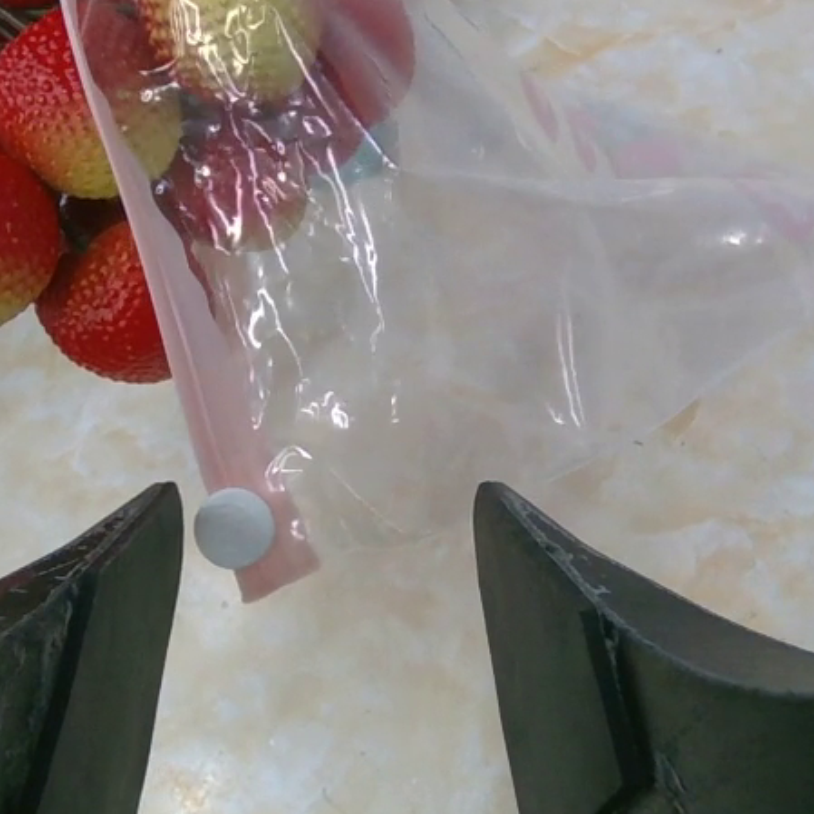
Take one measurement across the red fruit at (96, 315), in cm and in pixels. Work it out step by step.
True size ≈ 2.8 cm
Edge pixels: (78, 254), (115, 379)
Size in pixels = √((115 − 78)² + (379 − 254)²) = 130 px
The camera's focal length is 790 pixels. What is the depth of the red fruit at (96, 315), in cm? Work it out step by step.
Distance from the camera = focal length × true size ÷ size in pixels = 790 × 2.8 ÷ 130 = 17.0 cm
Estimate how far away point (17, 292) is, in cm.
15.8
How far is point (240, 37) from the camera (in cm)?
14.9
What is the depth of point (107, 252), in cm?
16.6
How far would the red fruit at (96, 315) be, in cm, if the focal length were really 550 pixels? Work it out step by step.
Distance from the camera = focal length × true size ÷ size in pixels = 550 × 2.8 ÷ 130 = 11.8 cm
